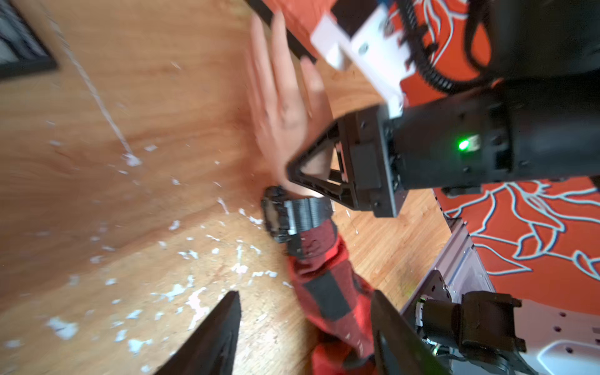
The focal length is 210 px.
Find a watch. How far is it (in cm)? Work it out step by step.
Position in the image: (292, 216)
Edge pixels: (263, 210), (321, 224)
Apparent span = √((321 − 263)² + (224 − 210)²) = 60 px
True span ≈ 6.1 cm
Distance from the camera = focal length × true span / apparent span = 210 × 6.1 / 60 = 21.4 cm
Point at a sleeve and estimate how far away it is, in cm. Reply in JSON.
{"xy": [334, 293], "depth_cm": 21.5}
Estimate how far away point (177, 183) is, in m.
0.24
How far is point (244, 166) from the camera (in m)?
0.28
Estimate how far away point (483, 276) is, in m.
0.55
